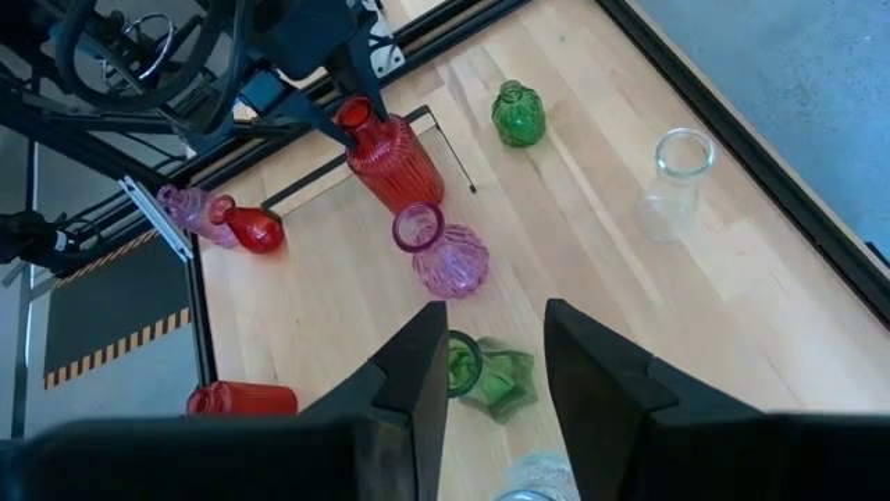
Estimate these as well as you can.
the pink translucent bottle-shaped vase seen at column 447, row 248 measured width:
5.1 centimetres
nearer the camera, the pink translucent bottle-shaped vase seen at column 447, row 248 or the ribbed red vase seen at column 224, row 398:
the pink translucent bottle-shaped vase
